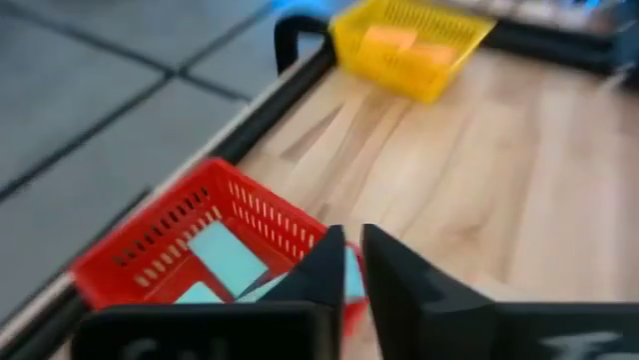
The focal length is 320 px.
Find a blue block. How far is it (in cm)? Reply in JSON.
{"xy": [234, 264], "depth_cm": 22.9}
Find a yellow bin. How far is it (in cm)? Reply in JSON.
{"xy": [393, 64], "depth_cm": 35.4}
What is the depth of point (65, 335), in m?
0.214
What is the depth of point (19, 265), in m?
1.114
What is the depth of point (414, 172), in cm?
30.4
